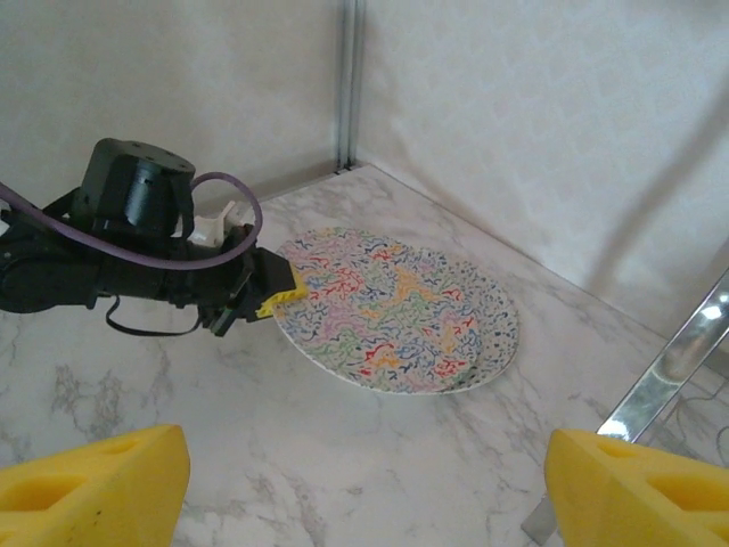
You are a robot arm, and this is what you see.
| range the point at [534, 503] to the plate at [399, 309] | 235 mm |
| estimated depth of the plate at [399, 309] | 523 mm |
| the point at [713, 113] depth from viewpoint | 435 mm |
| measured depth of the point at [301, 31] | 716 mm |
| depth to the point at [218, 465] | 405 mm |
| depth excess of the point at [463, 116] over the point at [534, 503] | 270 mm |
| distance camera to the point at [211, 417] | 441 mm |
